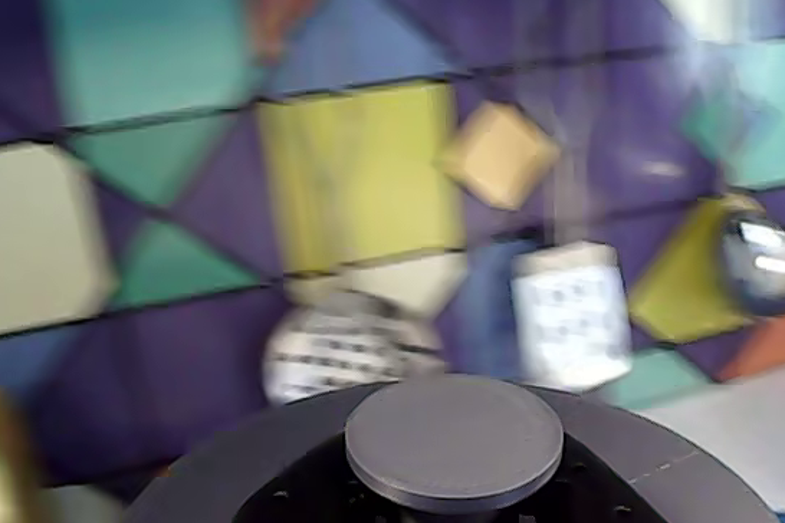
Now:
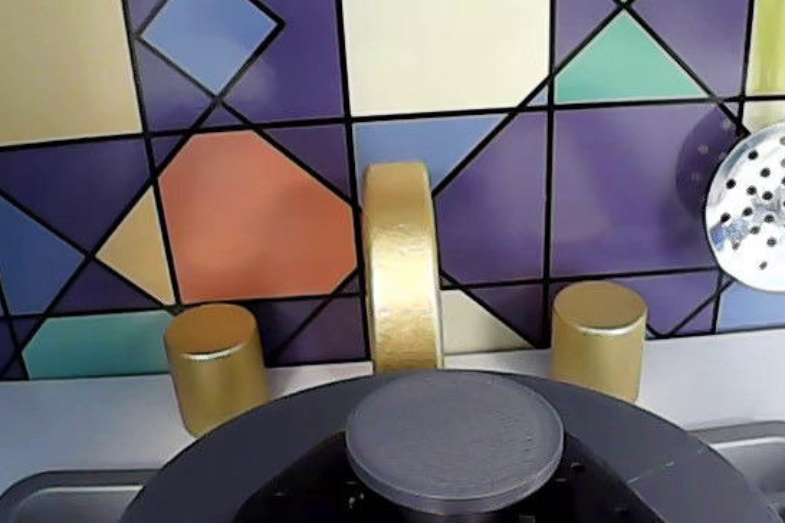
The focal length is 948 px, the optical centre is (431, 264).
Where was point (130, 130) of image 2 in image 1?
out of view
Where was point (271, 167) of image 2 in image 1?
out of view
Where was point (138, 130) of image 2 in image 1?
out of view
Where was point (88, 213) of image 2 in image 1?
out of view
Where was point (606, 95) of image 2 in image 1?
[159, 286]
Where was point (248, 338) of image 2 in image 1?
out of view
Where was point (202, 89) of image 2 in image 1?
out of view
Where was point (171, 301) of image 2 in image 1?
out of view
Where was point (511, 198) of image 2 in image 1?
[89, 390]
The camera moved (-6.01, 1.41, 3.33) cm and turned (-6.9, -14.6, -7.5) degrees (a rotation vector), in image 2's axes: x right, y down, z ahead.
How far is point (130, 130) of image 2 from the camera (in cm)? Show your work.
In image 1: out of view, so can't triangulate
Depth by eye: about 28.6 cm
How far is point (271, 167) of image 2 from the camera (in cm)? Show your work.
In image 1: out of view, so can't triangulate
Depth by eye: about 29.3 cm
